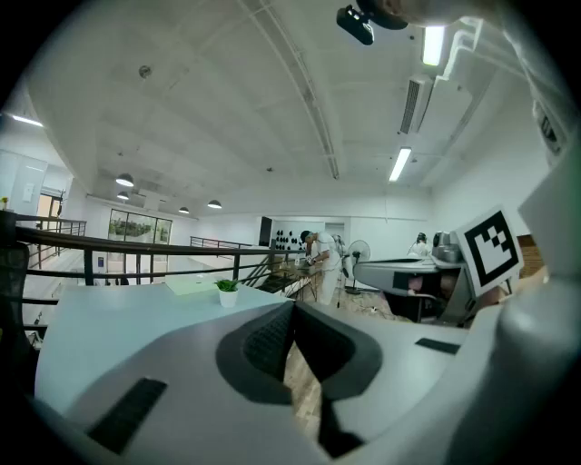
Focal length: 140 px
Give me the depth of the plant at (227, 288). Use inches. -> 25.7 in
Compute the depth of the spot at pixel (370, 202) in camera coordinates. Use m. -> 3.614 m
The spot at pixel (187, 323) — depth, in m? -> 0.423 m
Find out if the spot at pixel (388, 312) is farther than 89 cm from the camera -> yes
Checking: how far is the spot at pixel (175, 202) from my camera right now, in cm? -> 539.5 cm
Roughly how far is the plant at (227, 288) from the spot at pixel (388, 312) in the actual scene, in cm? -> 279.7 cm
